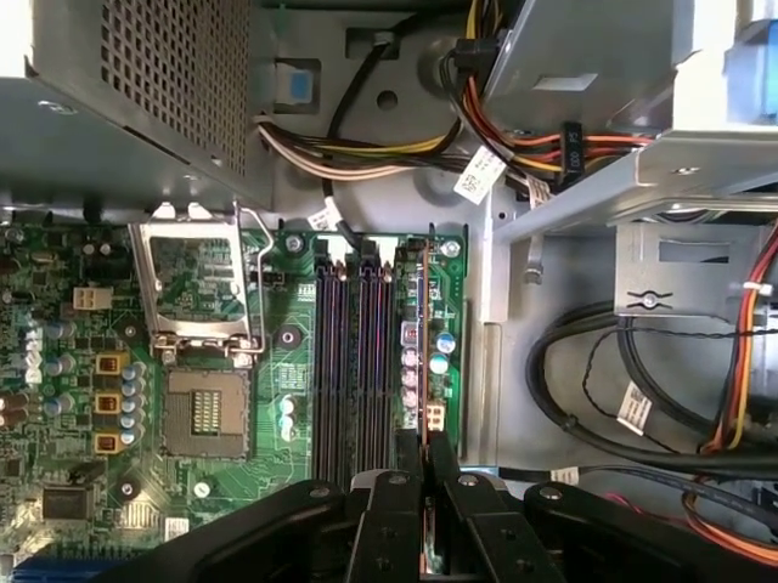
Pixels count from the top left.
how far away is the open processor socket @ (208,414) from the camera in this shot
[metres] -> 0.223 metres.
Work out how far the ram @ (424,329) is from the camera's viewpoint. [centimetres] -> 21.6 centimetres.
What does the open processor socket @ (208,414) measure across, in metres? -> 0.039 metres.
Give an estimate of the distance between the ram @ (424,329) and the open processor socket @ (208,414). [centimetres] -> 10.8 centimetres.
